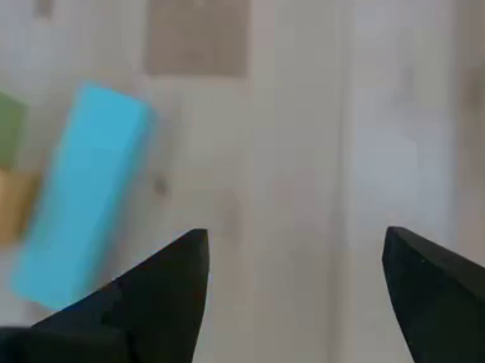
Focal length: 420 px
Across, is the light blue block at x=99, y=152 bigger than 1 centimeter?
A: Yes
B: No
A: Yes
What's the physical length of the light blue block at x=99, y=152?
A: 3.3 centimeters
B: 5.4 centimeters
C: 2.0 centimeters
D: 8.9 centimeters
D: 8.9 centimeters
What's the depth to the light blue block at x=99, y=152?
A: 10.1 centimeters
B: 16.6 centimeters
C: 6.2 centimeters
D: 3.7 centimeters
B: 16.6 centimeters
